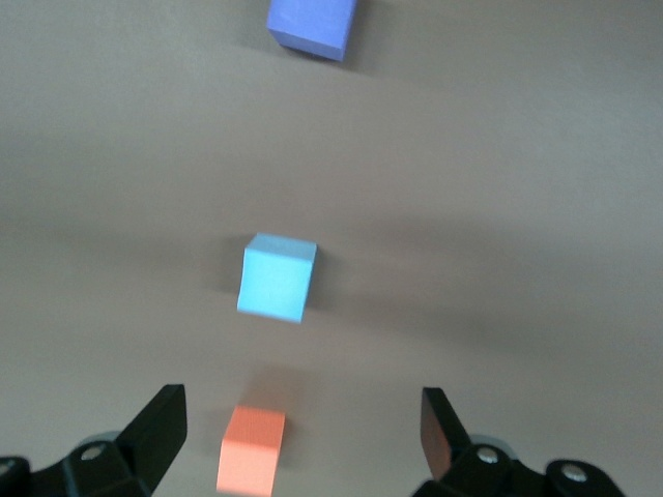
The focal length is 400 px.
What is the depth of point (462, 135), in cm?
38.0
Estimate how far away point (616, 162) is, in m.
0.385
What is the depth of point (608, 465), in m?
0.487
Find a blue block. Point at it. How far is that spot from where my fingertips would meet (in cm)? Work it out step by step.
Where the fingertips would meet: at (307, 396), depth: about 16.4 cm
Blue block: at (275, 276), depth: about 35.9 cm
Forward = object depth - fingertip depth = 35.9 - 16.4 = 19.5 cm
Right of the fingertips: about -4.2 cm
Down from the fingertips: about -3.6 cm
Distance = sqrt(forward^2 + right^2 + down^2) = sqrt(19.5^2 + (-4.2)^2 + (-3.6)^2) = 20.3 cm
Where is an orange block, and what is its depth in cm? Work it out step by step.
Position in the image: (252, 446)
Opposite edges: (220, 447), (279, 457)
Apparent size = sqrt((279 - 220)^2 + (457 - 447)^2) = 60 px
Actual size: about 6.2 cm
Distance from the camera = focal length * actual size / apparent size = 400 * 6.2 / 60 = 41.3 cm
